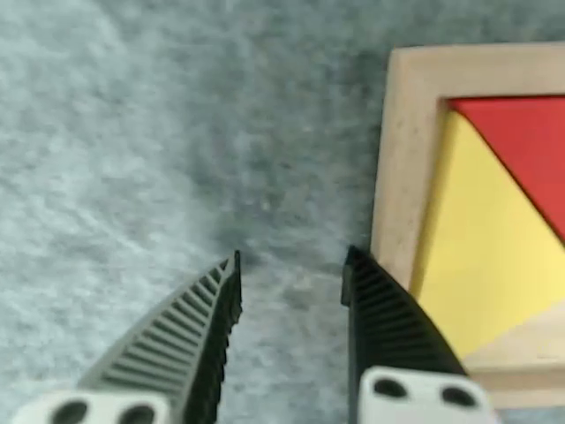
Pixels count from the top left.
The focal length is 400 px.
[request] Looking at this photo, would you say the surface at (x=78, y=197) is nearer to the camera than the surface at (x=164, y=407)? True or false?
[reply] False
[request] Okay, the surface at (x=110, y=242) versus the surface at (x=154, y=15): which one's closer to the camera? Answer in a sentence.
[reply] When the surface at (x=110, y=242) and the surface at (x=154, y=15) are compared by distance to the camera, the closer is the surface at (x=154, y=15).
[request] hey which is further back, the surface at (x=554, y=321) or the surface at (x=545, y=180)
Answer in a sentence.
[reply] Between the surface at (x=545, y=180) and the surface at (x=554, y=321), the one that lies farther from the camera is the surface at (x=554, y=321).
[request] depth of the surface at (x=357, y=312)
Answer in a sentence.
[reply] As far as I can tell, the surface at (x=357, y=312) is 0.099m from the camera.
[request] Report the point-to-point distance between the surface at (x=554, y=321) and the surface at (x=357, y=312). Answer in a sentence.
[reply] A straight line from the surface at (x=554, y=321) to the surface at (x=357, y=312) would be 0.082m long.
